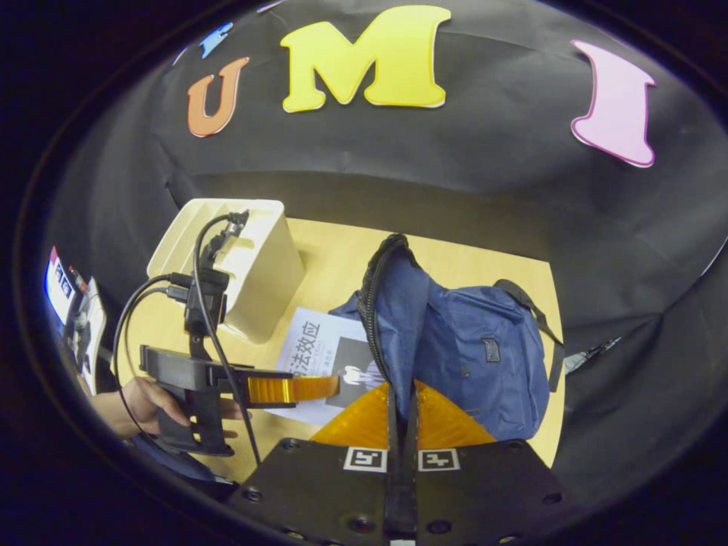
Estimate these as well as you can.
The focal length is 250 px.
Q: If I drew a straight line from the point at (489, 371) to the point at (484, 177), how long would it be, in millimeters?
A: Roughly 389 millimeters.
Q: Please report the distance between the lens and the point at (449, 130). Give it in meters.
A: Roughly 0.355 meters.
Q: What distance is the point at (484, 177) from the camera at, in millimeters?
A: Roughly 392 millimeters.
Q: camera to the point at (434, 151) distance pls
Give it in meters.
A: Roughly 0.397 meters.
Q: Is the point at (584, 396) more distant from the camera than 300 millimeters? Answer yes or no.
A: Yes.
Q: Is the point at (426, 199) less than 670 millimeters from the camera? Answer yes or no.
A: Yes.
